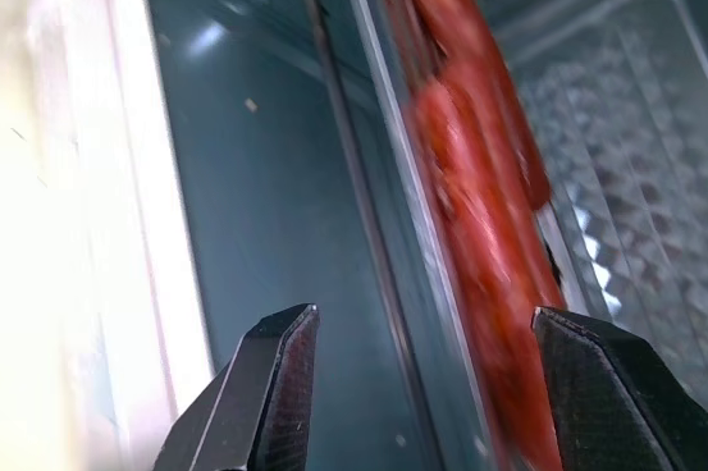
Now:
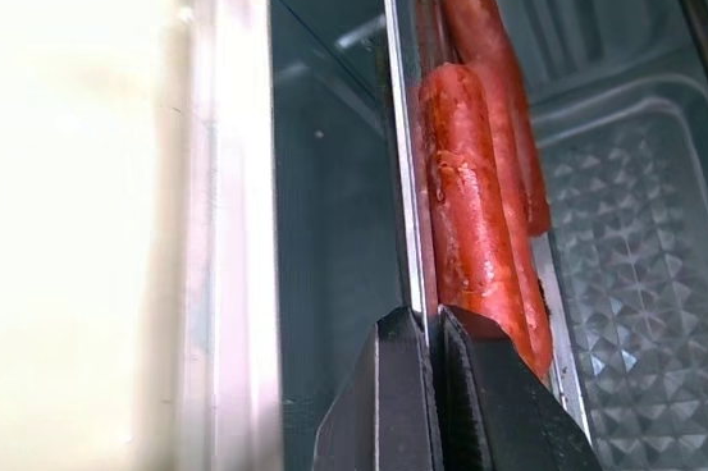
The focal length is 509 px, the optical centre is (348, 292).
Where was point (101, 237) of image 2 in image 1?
[18, 248]
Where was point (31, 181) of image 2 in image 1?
out of view
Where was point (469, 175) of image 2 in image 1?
moved
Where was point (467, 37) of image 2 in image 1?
moved
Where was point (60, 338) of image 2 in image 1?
out of view
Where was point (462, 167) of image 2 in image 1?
moved
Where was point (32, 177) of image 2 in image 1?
out of view
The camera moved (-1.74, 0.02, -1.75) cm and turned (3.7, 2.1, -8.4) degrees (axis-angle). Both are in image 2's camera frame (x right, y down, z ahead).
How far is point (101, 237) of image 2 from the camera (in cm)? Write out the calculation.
Same point in image 1: (18, 248)
Lens distortion: small
Without the rotation = (18, 248) rotated by (-3.7, -2.1, 8.4) degrees = (1, 230)
Disparity in x = 1 − 101 = -100 px
Pixels from centre = 1 − 348 = -347 px
Depth = (focal length × move right − pixels from centre × move ahead) / disparity = (509 × (-1.74) − (-347) × (-1.75)) / (-100) = (-885.66 − 607.25) / (-100) = -1492.91 / (-100) = 14.9 cm
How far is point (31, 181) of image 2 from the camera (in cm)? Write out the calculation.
Same point in image 1: out of view, so can't triangulate
Estimated depth ≈ 13.6 cm
